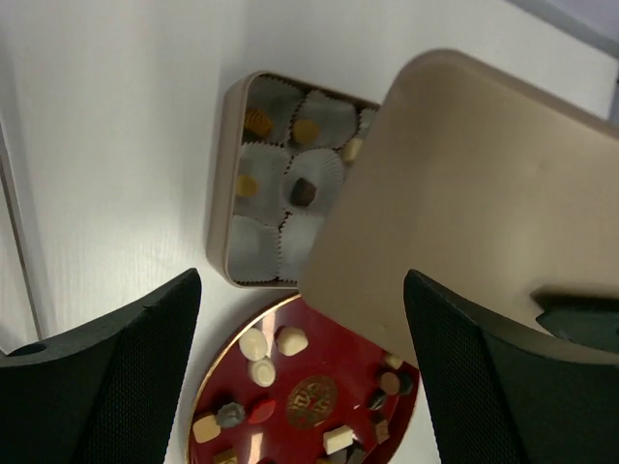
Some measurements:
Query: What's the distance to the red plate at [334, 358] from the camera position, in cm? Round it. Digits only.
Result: 46
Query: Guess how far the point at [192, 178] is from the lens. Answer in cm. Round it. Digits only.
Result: 35
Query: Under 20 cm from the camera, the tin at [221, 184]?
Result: No.
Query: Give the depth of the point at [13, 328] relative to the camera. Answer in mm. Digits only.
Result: 301
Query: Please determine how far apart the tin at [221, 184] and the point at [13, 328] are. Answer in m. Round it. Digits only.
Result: 0.20
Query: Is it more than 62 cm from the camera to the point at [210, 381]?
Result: No.
